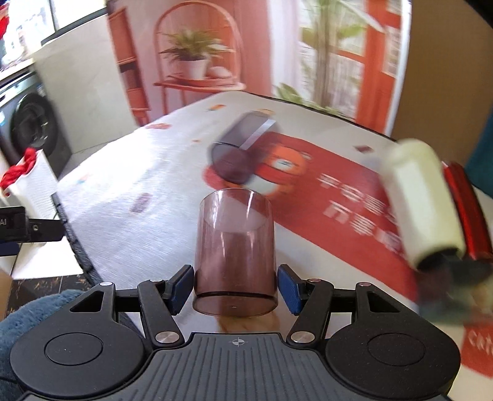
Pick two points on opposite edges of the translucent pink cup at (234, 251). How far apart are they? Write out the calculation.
Real size ≈ 4.8 cm
Opposite edges: (196, 250), (274, 254)
Apparent size = √((274 - 196)² + (254 - 250)²) = 78 px
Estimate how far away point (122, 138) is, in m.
0.435
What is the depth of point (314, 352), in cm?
5.1
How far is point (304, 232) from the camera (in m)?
0.241
